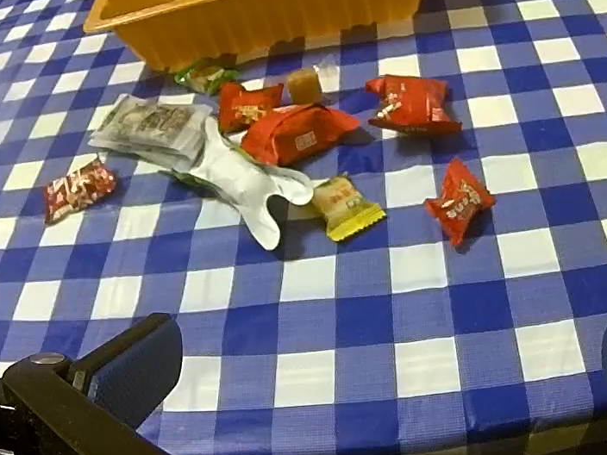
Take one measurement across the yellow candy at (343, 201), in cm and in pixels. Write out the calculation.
True size ≈ 3.4 cm
Edges: (331, 178), (359, 232)
Size in pixels = √((359 − 331)² + (232 − 178)²) = 61 px
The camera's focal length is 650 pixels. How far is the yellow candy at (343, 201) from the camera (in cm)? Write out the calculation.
Depth = focal length × true size / size in pixels = 650 × 3.4 / 61 = 36.2 cm
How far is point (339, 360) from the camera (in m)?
0.283
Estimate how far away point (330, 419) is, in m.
0.262
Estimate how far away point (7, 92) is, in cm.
49.6
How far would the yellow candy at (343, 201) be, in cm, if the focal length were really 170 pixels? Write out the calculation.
Depth = focal length × true size / size in pixels = 170 × 3.4 / 61 = 9.5 cm
